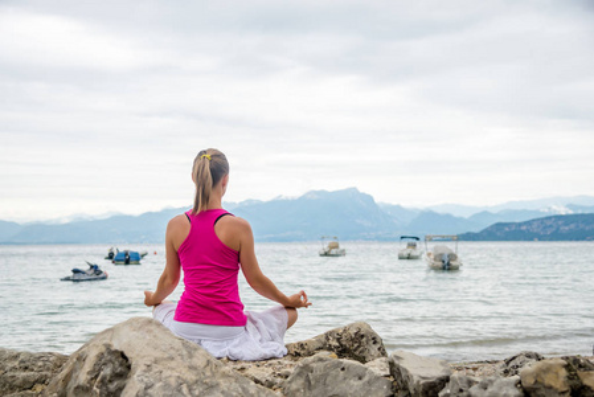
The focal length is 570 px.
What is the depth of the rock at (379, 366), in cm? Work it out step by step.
Edges: (364, 365), (389, 365)
Real size ≈ 17.7 cm
Size in pixels = 389 - 364 = 25 px
Distance from the camera = focal length * real size / size in pixels = 570 * 17.7 / 25 = 403.6 cm
